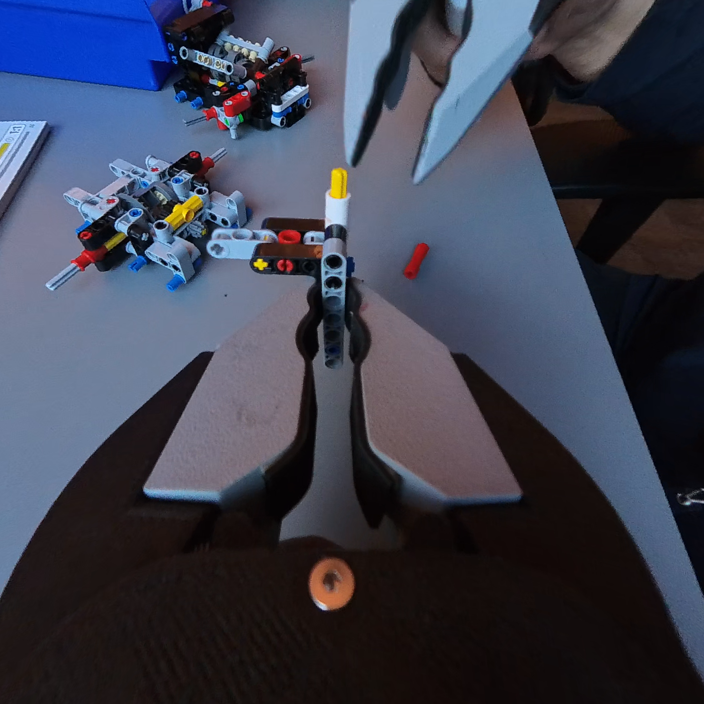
closer to viewer the surface at <372, 514> vs the surface at <609, 391>: The surface at <372, 514>.
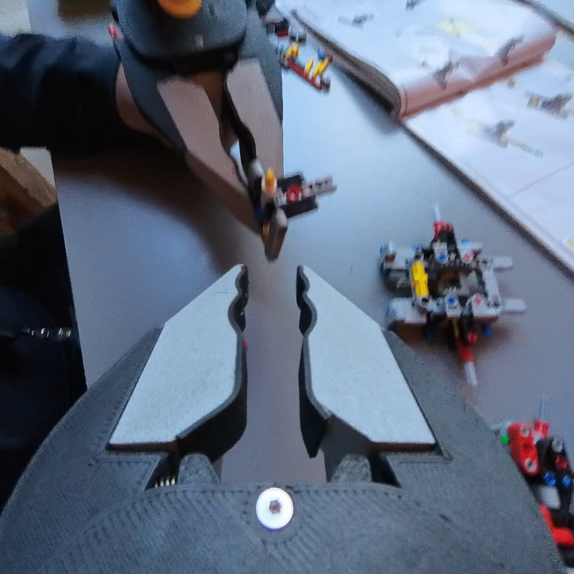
closer to viewer the surface at <528, 312> vs the surface at <493, 92>: The surface at <528, 312>.
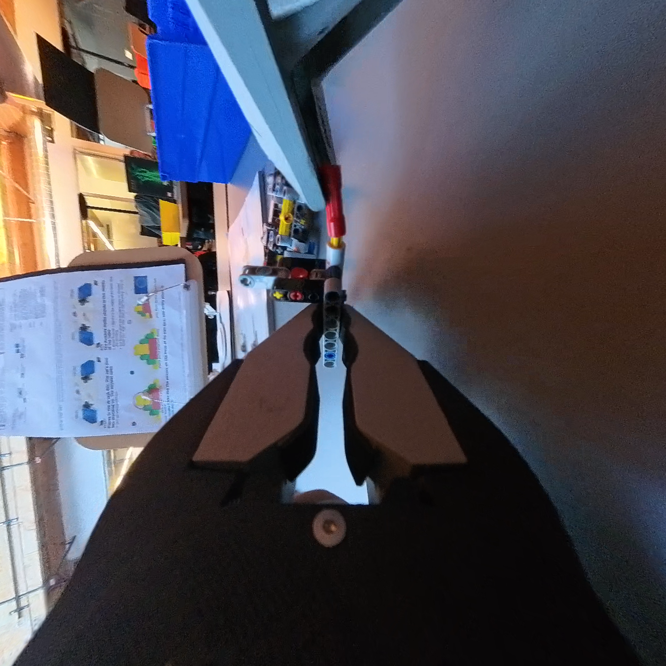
closer to viewer the surface at <440, 302> vs the surface at <651, 90>: The surface at <651, 90>.
